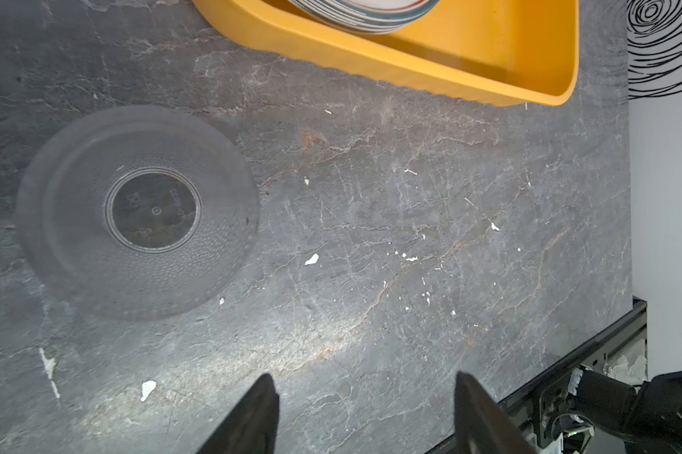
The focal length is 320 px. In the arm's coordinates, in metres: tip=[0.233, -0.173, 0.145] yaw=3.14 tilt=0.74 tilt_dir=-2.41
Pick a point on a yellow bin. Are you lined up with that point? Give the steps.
Yellow bin: at (490, 49)
Going straight down, the gripper lands at: (242, 289)
Offset right in the picture ≈ 0.257 m
Offset up in the picture ≈ 0.208 m
Picture right, in the arm's axes = (cos(yaw), sin(yaw)) = (cos(3.14), sin(3.14)) = (-1.000, 0.002)
Picture up, in the arm's axes = (-sin(yaw), cos(yaw)) = (-0.002, -1.000)
Move = offset right · picture right + offset up · picture up = 0.257 · (-1.000, 0.002) + 0.208 · (-0.002, -1.000) = (-0.257, -0.207) m
New position = tip + move = (0.233, -0.173) + (-0.257, -0.207) = (-0.024, -0.380) m
Distance to move = √((-0.257)² + (-0.207)²) = 0.330 m
Lined up (within 0.02 m)? 0.330 ≥ 0.02, so no
